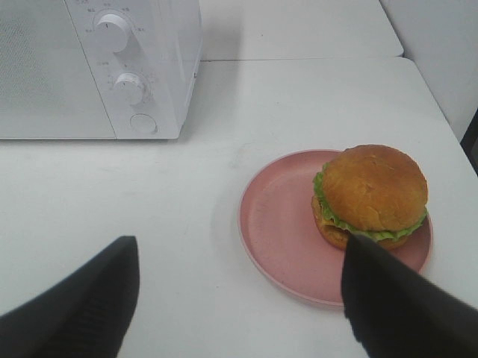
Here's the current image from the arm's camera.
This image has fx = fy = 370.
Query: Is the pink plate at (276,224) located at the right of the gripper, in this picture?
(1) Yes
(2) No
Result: 1
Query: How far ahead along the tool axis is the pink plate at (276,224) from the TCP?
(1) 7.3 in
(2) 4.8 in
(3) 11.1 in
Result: 3
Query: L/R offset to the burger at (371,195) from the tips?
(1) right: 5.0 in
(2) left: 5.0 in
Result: 1
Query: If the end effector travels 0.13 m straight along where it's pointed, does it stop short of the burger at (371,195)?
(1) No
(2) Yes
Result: 2
